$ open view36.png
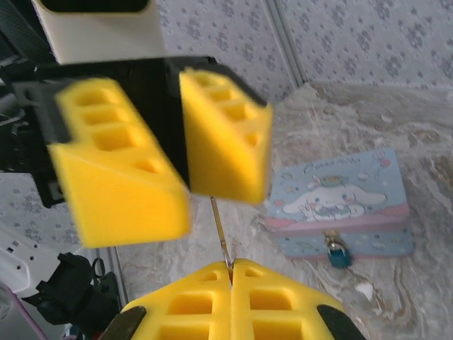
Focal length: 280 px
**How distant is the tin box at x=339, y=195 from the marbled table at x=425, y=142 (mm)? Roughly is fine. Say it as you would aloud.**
Two hundred eleven millimetres

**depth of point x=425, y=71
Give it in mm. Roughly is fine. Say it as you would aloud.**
Five hundred twenty-four millimetres

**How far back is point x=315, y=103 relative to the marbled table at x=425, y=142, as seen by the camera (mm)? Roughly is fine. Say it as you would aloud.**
Two hundred sixty-one millimetres

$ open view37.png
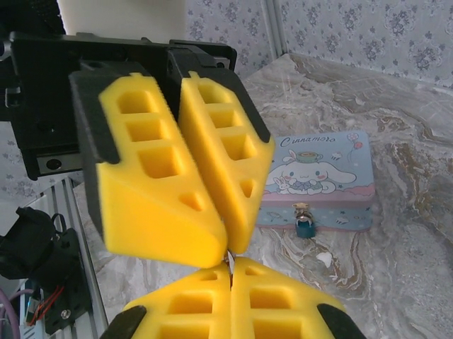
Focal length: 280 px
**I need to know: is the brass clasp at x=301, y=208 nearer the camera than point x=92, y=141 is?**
No

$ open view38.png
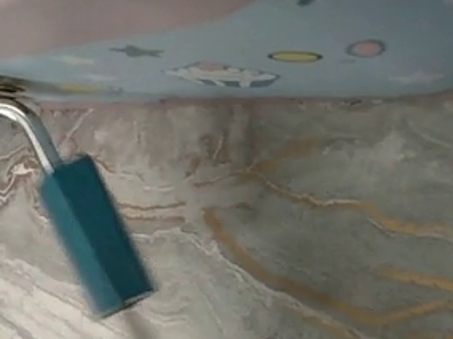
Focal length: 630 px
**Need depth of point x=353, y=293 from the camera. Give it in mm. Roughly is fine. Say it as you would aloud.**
One hundred ten millimetres

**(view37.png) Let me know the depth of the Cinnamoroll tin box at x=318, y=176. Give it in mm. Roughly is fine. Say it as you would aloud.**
Three hundred sixty-three millimetres

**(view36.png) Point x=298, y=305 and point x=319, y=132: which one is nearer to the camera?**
Point x=298, y=305

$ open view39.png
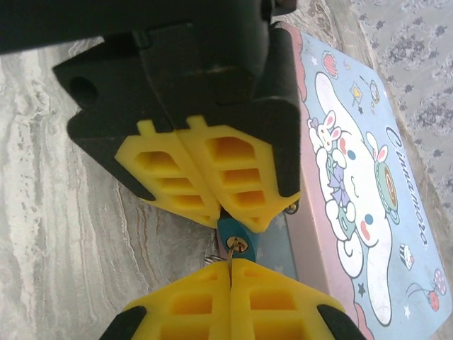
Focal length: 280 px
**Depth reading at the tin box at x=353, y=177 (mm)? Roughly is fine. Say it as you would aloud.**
One hundred forty-nine millimetres

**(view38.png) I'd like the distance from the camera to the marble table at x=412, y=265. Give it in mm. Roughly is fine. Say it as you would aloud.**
One hundred four millimetres

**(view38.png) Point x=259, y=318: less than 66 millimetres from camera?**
No

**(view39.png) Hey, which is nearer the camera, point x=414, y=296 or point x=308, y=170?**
Point x=308, y=170

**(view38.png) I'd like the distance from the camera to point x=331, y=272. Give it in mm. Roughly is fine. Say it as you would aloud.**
One hundred fourteen millimetres

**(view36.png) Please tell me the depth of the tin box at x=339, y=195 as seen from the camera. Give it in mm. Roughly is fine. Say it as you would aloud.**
Three hundred fifty-three millimetres

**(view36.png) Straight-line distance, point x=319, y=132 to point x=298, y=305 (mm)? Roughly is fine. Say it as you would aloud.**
Five hundred seventy-nine millimetres

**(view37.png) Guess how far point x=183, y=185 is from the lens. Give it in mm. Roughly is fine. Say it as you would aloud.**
Seventy-six millimetres

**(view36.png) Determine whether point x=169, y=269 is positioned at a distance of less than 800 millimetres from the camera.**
Yes

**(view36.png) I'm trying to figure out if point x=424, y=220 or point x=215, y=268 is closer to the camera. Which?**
Point x=215, y=268

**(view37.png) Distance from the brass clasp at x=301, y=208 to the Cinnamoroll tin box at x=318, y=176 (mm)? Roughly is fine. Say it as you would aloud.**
Forty-eight millimetres

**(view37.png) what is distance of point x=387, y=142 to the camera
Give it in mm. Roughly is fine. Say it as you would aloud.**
Four hundred fifty-eight millimetres

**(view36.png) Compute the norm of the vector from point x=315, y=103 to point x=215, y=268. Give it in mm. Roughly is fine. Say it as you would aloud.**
Six hundred eighty-nine millimetres

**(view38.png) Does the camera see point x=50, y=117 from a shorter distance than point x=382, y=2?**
No

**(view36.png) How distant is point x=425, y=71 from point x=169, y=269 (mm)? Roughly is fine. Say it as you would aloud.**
Six hundred twelve millimetres

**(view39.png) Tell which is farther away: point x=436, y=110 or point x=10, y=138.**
Point x=436, y=110

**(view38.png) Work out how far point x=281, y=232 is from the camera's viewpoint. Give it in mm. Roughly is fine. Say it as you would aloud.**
One hundred twenty-one millimetres

